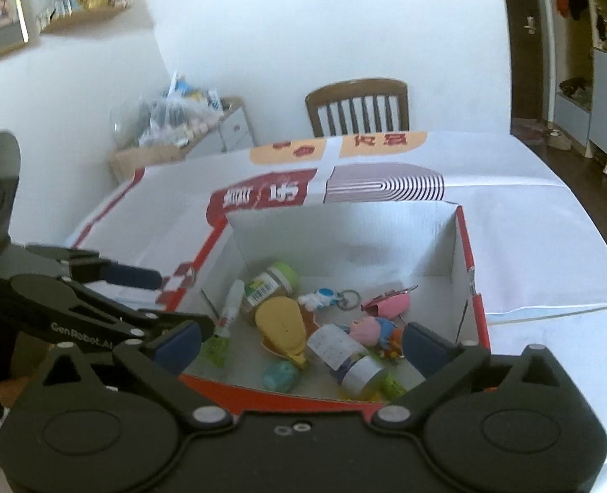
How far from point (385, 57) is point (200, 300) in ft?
4.181

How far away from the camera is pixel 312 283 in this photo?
1.335ft

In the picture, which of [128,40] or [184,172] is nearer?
[184,172]

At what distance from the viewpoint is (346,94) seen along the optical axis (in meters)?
1.243

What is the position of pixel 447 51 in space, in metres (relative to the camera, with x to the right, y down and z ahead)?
(0.618, -0.842, 1.047)

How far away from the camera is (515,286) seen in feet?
1.046

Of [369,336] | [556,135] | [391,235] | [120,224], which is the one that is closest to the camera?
[369,336]

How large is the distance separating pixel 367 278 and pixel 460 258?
0.462 ft

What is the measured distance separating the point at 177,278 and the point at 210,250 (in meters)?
0.176

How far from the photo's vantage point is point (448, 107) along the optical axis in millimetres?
1215

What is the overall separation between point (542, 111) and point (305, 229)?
330.3 cm

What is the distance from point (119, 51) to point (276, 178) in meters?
1.039

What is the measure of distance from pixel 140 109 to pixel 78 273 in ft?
3.562

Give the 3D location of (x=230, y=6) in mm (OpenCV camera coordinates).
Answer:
(-326, -1083, 1068)

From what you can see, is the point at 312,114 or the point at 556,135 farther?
the point at 556,135

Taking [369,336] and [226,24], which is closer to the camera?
[369,336]

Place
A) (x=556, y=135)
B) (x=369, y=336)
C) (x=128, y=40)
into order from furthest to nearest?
(x=556, y=135), (x=128, y=40), (x=369, y=336)

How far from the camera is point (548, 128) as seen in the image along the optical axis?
2123 mm

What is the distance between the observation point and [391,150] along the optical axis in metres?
0.663

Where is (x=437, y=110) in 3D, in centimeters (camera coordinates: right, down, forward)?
(61.2, -62.6, 123.5)

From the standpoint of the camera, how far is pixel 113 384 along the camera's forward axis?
0.233 feet

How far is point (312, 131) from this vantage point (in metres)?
1.424

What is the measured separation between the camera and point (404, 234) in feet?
1.150
